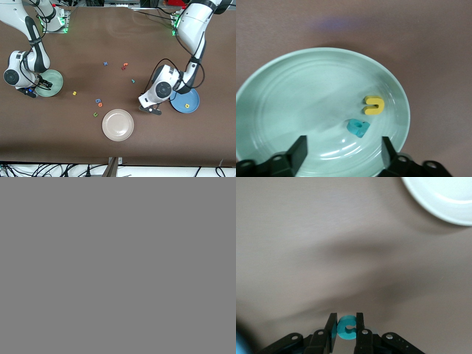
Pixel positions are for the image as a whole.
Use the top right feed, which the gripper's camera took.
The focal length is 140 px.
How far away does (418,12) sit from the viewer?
0.154m

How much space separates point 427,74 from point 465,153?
0.190 meters

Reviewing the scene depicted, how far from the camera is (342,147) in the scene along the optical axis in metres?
0.202

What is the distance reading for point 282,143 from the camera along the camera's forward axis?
0.181 m

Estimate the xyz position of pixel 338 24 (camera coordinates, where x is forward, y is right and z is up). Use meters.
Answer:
(0.146, -0.017, 0.066)

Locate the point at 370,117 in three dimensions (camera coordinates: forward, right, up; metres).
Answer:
(0.190, 0.021, -0.037)

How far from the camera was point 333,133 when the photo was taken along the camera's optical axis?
0.627ft

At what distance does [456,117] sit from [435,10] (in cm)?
16.4

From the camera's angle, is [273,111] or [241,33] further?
[273,111]

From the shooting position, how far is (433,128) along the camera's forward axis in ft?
0.735

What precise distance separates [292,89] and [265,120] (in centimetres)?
5.1

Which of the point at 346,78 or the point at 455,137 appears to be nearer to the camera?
the point at 346,78

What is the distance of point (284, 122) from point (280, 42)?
0.093 meters

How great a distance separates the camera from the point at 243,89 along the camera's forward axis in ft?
0.413

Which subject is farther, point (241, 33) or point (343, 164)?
point (343, 164)

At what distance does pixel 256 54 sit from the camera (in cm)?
14.4

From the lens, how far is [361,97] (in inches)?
6.98

